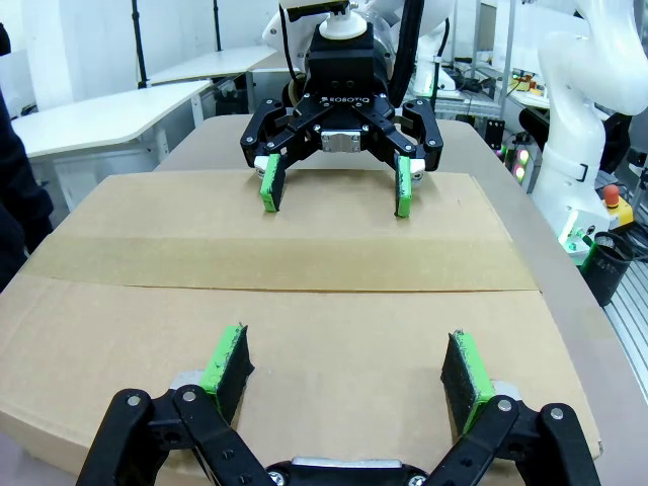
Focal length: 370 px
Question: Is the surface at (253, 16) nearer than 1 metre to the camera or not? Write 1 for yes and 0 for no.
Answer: 0

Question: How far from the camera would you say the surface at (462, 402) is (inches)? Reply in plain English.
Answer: The camera sees the surface at (462, 402) at a depth of 4.3 inches.

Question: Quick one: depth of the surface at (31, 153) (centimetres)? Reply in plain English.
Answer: In this image, the depth of the surface at (31, 153) is roughly 78.7 centimetres.

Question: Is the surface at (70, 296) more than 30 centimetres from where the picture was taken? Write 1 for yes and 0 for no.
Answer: 0

